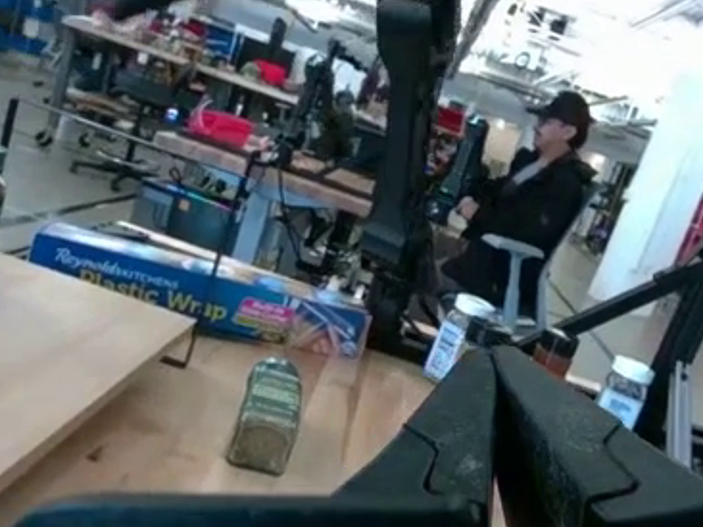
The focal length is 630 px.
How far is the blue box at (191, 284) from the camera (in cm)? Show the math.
Real span ≈ 34.5 cm
Edge pixels: (38, 233), (364, 342)
Span in pixels = √((364 − 38)² + (342 − 233)²) = 344 px
Depth = focal length × real span / span in pixels = 630 × 34.5 / 344 = 63.2 cm
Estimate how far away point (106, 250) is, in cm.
61.3
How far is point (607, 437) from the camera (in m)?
0.07
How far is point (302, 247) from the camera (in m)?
2.55
